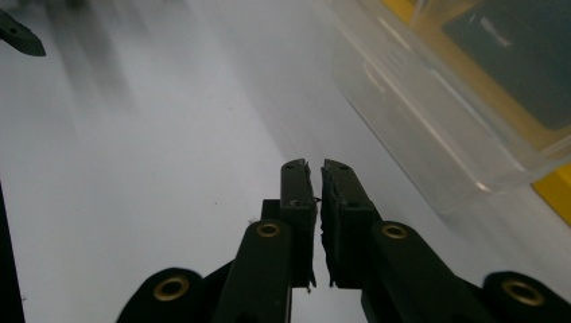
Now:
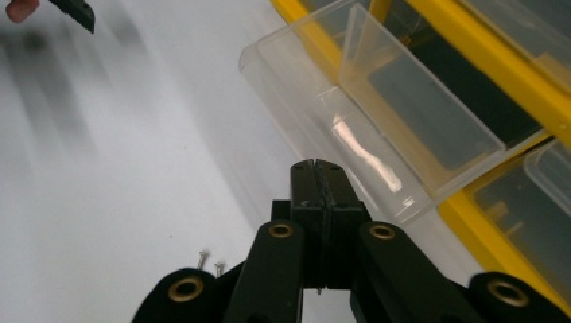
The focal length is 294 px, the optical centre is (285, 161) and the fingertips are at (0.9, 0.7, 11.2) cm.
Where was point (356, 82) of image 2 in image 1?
[428, 32]
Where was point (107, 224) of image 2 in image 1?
[146, 188]
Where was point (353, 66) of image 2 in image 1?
[425, 15]
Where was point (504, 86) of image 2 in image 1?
out of view
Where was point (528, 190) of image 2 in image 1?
out of view
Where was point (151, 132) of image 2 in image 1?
[193, 91]
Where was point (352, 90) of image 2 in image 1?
[423, 42]
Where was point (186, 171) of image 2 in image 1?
[231, 133]
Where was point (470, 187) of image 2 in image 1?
out of view
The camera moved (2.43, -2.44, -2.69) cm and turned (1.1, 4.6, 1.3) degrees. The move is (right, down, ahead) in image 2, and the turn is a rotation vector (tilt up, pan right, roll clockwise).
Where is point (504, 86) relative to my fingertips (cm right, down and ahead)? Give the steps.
In image 1: out of view, so can't triangulate
Depth ≈ 13.5 cm
Right of the camera ≈ 10.2 cm
Down from the camera ≈ -3.5 cm
Offset = (right, down, depth) - fingertips = (10.2, -3.5, 13.5) - (0.9, 0.7, 11.2) = (9.3, -4.2, 2.3) cm
Would the fingertips close on that exact spot? no
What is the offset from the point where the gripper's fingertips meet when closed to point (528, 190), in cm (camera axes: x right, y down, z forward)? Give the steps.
In image 1: out of view, so can't triangulate
Depth ≈ 17.4 cm
Right of the camera ≈ 14.6 cm
Down from the camera ≈ 1.8 cm
Offset = (right, down, depth) - fingertips = (14.6, 1.8, 17.4) - (0.9, 0.7, 11.2) = (13.7, 1.1, 6.2) cm
Would the fingertips close on that exact spot? no
